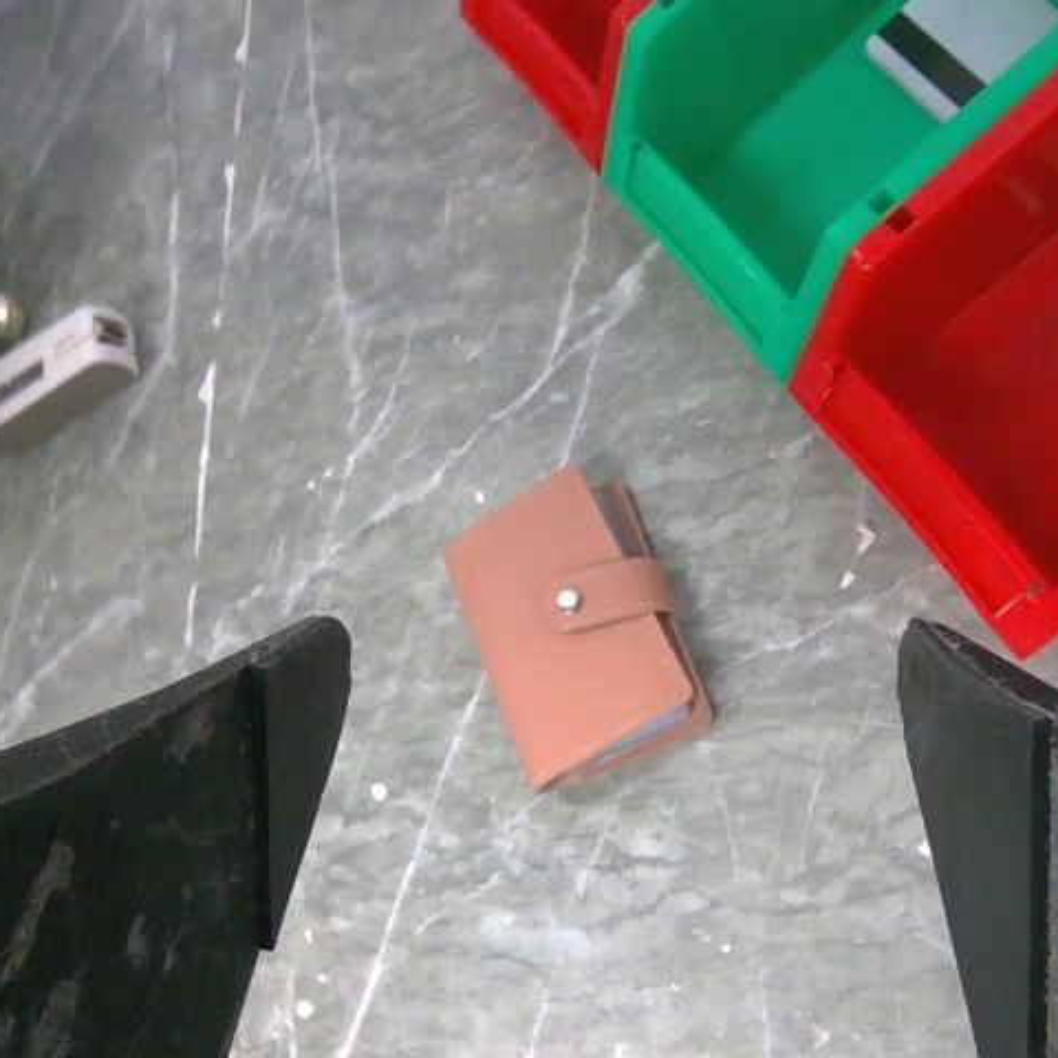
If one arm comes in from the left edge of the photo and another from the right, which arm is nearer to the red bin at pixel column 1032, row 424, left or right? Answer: right
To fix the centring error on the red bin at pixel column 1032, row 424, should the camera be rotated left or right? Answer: right
